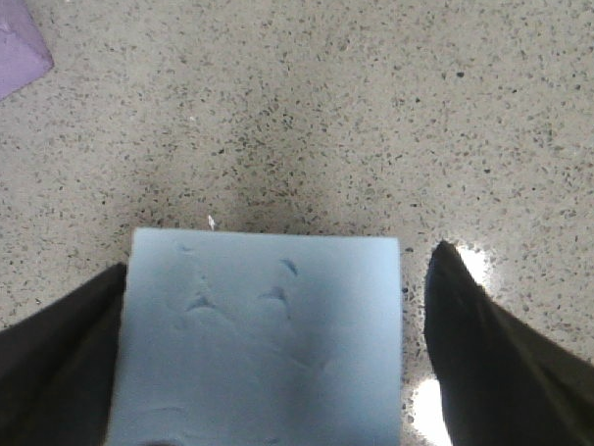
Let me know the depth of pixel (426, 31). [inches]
Roughly 9.0 inches.
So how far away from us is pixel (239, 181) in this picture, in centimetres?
It's about 22.9 centimetres away.
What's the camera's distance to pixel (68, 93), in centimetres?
Depth: 24.7 centimetres.
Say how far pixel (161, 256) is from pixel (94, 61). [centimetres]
18.7 centimetres or so.
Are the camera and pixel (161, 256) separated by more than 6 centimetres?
yes
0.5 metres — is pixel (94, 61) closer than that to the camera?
yes
